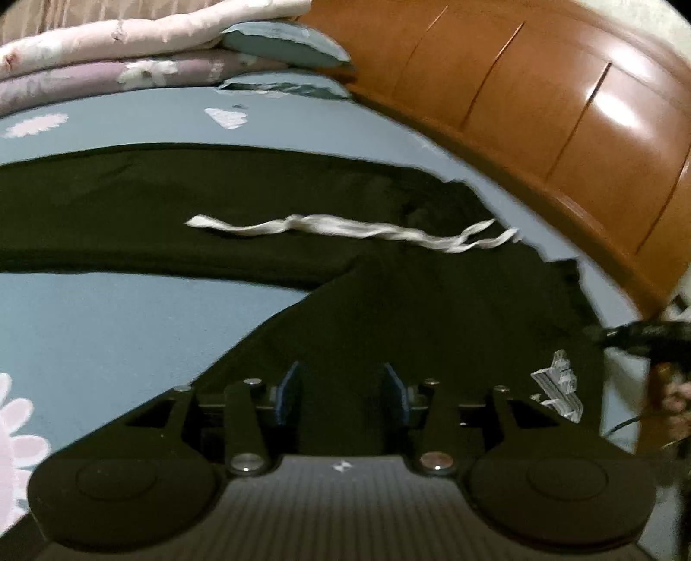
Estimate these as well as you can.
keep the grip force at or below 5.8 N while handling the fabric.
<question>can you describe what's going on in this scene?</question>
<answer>a dark garment with a pale drawstring is spread out on a blue-grey bed with a floral pattern. folded bedding sits at the far left and a brown panelled board runs along the right. the camera's own black gripper is at the bottom, and part of another dark gripper-like tool is at the right edge.</answer>
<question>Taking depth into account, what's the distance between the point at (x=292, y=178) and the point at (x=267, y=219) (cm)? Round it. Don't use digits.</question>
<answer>ten centimetres</answer>
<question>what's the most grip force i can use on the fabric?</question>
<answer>you can use up to 5.8 N.</answer>
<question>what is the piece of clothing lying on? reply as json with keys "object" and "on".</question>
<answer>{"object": "dark garment", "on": "bed"}</answer>
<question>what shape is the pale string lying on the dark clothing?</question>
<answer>it's a long, thin, slightly wavy strip.</answer>
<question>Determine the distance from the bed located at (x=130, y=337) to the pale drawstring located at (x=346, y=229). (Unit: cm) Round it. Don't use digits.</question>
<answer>twenty centimetres</answer>
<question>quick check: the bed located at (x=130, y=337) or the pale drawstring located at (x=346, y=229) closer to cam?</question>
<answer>the bed</answer>
